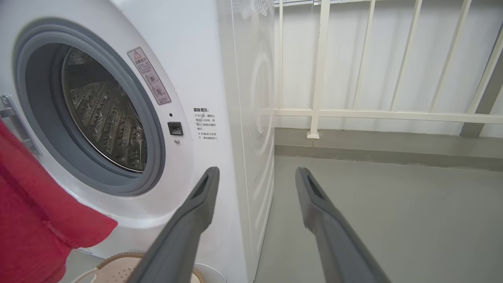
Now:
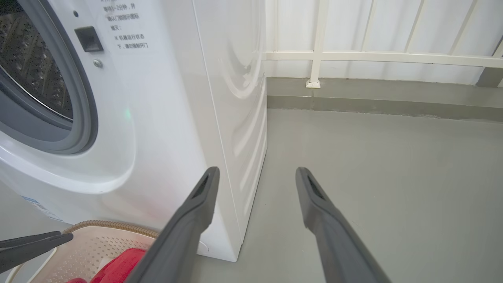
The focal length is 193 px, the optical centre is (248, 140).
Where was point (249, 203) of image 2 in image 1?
[260, 242]
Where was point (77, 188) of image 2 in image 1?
[125, 223]
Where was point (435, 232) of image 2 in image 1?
[426, 271]
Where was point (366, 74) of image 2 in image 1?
[359, 127]
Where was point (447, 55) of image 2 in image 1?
[427, 111]
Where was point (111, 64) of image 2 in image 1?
[187, 144]
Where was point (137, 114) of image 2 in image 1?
[198, 172]
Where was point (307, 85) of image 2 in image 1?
[308, 136]
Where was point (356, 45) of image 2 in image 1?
[348, 105]
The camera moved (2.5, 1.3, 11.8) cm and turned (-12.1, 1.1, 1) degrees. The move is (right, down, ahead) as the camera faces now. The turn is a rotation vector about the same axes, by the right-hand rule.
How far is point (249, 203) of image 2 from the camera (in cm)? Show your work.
Match in image 1: (260, 242)
Lens distortion: small
With the camera's turn undone = (260, 242) rotated by (12.1, -1.1, -1) degrees = (257, 194)
Disparity in y = 194 - 203 = -9 px, too small to triangulate
Depth ≈ 47.9 cm
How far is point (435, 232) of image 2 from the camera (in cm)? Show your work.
Match in image 1: (426, 271)
Lens distortion: too large to triangulate
Depth ≈ 43.1 cm
